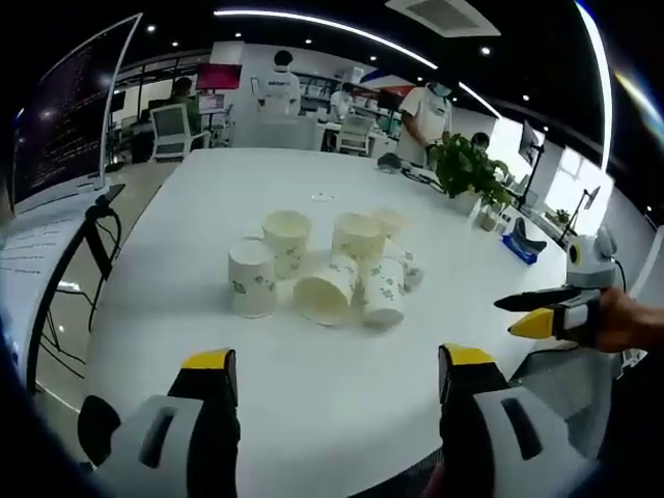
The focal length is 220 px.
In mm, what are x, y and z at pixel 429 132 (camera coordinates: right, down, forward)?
(703, -885, 1398)

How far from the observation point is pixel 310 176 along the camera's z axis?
2.361 ft

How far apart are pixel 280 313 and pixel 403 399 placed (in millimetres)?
190

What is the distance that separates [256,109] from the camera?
6.228 feet

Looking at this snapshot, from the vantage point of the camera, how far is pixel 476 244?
23.31 inches

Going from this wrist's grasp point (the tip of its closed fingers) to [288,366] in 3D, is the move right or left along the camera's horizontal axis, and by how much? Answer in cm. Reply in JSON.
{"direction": "left", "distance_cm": 5.1}

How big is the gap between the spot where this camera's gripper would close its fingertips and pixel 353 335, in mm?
161

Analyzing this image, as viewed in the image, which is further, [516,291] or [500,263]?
[500,263]

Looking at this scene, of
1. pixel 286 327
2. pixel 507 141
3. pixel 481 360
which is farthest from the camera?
pixel 507 141

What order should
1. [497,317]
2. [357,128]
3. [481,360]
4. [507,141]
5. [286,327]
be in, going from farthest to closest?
[507,141] → [357,128] → [497,317] → [286,327] → [481,360]

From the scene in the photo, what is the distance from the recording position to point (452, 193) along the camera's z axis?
772mm

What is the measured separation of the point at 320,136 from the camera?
2636 mm

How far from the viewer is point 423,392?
0.212 metres

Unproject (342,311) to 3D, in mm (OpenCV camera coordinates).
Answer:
(8, 78, 264)

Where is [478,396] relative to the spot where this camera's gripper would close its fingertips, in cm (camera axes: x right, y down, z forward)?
(5.1, 0.0, -7.4)

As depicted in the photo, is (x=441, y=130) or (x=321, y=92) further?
(x=321, y=92)

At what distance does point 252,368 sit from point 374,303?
0.166 metres

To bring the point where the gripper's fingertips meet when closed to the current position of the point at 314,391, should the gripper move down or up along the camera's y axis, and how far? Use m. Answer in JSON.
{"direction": "down", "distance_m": 0.103}

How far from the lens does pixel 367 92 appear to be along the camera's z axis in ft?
14.431

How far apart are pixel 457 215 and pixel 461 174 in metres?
0.161

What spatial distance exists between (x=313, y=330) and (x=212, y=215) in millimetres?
338

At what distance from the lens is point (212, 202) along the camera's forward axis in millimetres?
464

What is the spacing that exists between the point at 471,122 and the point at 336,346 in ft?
22.657

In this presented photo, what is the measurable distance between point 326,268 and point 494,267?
515 mm

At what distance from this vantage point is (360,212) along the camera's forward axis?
57.1 centimetres

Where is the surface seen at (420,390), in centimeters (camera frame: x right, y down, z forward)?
(10.4, 17.5, 21.5)

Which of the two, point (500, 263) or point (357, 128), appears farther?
point (357, 128)
